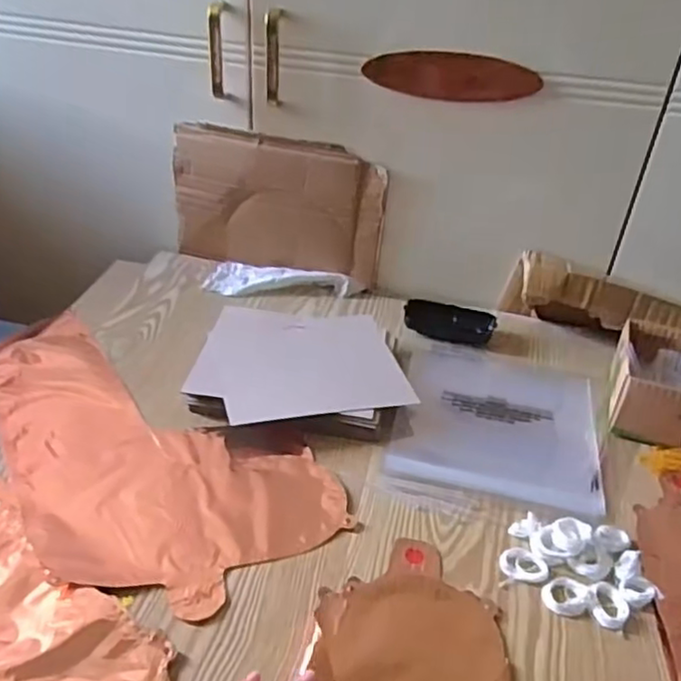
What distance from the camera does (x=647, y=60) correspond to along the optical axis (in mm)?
729

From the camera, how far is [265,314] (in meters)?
0.792

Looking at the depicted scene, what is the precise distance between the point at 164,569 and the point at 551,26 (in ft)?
2.190

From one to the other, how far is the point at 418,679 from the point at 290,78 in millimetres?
654

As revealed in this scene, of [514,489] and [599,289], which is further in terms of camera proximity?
[599,289]

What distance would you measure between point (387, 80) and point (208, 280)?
33.7cm

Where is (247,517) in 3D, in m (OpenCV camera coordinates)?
(-0.081, 0.153, 0.567)

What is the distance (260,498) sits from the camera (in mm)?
586

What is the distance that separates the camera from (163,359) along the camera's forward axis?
0.751 metres

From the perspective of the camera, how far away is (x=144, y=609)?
48.4 centimetres

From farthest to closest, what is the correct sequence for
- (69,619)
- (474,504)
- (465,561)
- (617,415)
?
1. (617,415)
2. (474,504)
3. (465,561)
4. (69,619)

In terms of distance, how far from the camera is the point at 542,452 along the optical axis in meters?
0.659

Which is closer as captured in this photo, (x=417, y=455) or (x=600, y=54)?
(x=417, y=455)

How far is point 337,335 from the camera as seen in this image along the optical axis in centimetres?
76.1

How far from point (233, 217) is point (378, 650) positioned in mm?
622

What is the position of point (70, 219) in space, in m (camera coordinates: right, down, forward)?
(-0.528, -0.235, 1.317)

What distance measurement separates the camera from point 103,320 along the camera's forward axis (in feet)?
2.691

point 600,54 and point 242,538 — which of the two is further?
point 600,54

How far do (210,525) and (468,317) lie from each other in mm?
452

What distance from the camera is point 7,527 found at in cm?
53.9

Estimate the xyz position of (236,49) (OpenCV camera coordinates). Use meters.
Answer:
(-0.123, -0.342, 0.809)

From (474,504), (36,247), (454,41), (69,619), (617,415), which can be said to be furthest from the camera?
(36,247)

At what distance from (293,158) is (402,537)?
0.511m
